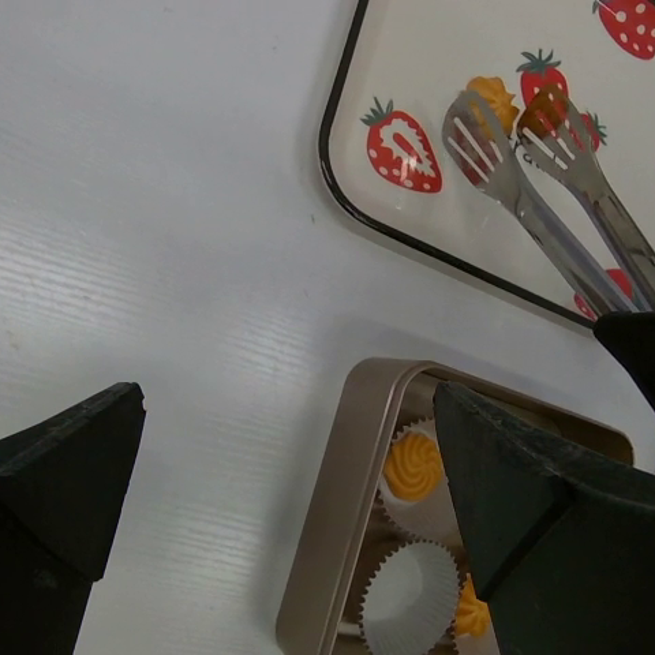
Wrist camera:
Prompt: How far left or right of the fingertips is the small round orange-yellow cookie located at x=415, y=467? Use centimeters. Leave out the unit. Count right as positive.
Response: 7.2

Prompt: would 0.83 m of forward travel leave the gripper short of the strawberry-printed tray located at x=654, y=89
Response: no

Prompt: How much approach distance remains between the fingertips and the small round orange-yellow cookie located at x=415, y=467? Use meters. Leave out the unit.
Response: 0.060

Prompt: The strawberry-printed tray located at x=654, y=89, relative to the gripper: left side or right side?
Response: right

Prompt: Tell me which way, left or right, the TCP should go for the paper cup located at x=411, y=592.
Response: right

